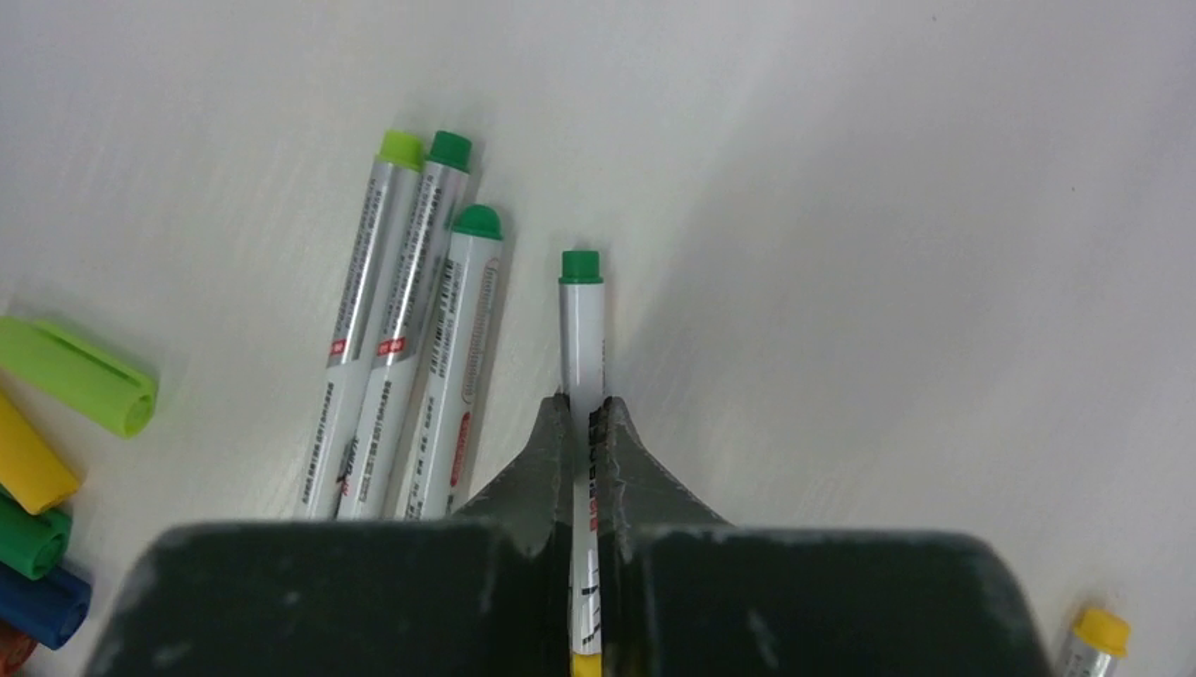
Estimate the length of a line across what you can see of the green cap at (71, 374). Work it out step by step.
Actual size ≈ 1.4 cm
Edges: (57, 399), (89, 344)
Size in pixels = √((89 − 57)² + (399 − 344)²) = 64 px
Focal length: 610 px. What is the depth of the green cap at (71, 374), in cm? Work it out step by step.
Distance from the camera = focal length × actual size ÷ size in pixels = 610 × 1.4 ÷ 64 = 13.3 cm
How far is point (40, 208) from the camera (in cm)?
14.7
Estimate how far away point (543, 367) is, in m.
0.15
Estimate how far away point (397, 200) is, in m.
0.14
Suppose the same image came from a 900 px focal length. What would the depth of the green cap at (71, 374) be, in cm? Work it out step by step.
Distance from the camera = focal length × actual size ÷ size in pixels = 900 × 1.4 ÷ 64 = 19.7 cm
